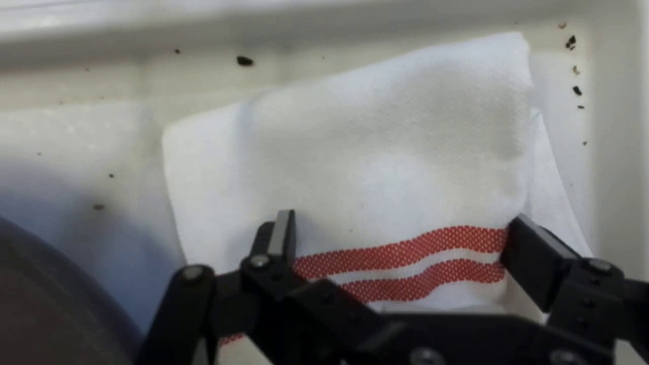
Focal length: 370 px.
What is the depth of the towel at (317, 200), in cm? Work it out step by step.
True span ≈ 15.4 cm
Endpoints: (177, 226), (532, 162)
Span in pixels = √((532 - 177)² + (226 - 162)²) = 361 px
Depth = focal length · true span / span in pixels = 370 · 15.4 / 361 = 15.8 cm
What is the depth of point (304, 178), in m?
0.16
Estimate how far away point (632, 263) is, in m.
0.14
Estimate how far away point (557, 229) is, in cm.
15.8
